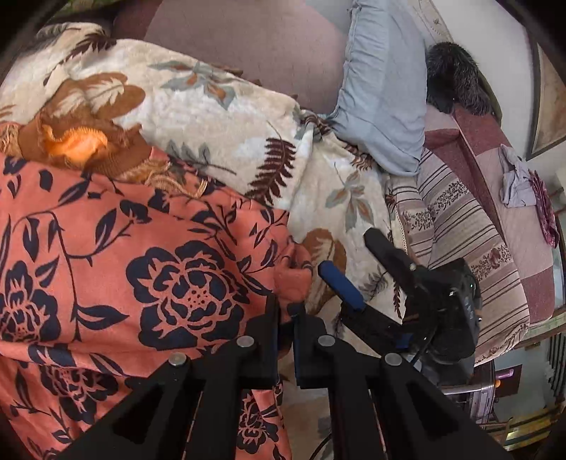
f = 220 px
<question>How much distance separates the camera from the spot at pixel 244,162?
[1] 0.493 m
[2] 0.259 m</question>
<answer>2</answer>
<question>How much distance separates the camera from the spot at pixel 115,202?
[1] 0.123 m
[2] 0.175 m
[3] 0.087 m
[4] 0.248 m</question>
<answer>1</answer>
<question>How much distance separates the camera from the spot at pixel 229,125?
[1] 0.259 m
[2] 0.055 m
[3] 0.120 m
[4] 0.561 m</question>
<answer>1</answer>
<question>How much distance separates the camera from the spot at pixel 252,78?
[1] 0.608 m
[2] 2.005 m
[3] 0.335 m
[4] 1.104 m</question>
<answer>3</answer>
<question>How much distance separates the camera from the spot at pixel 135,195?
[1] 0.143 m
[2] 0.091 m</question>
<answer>1</answer>
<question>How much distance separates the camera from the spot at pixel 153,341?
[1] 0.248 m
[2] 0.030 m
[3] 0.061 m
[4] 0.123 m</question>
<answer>4</answer>
